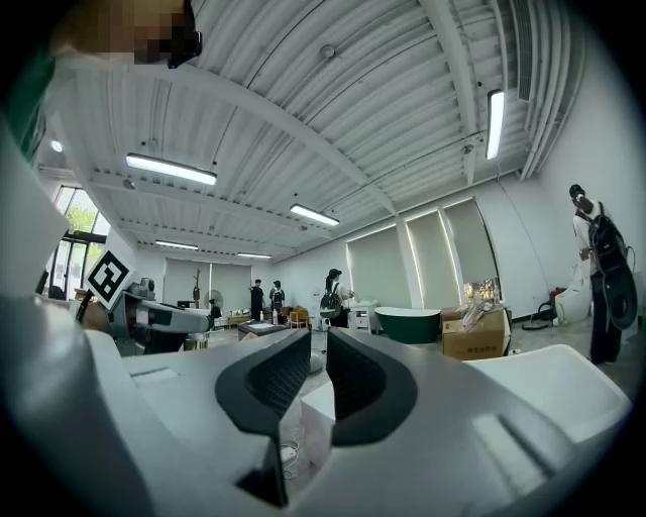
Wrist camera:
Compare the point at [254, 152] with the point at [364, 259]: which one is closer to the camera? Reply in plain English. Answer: The point at [254, 152] is closest.
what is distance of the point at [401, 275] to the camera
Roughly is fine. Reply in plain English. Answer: The point at [401, 275] sits about 3.2 m away.
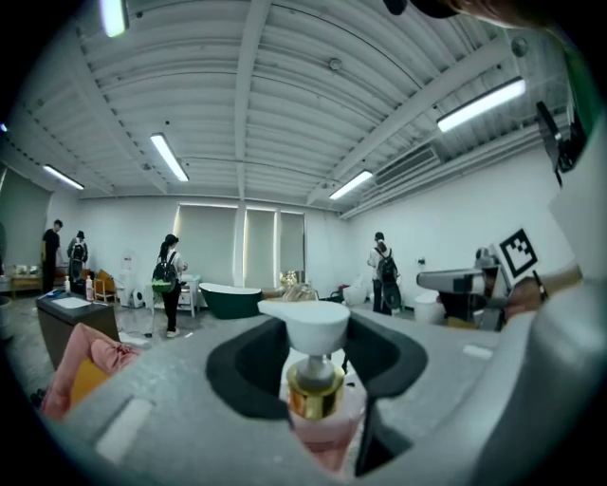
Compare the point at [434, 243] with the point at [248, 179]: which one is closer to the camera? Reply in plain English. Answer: The point at [434, 243] is closest.
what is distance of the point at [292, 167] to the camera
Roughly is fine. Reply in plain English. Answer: The point at [292, 167] sits about 2.5 m away.
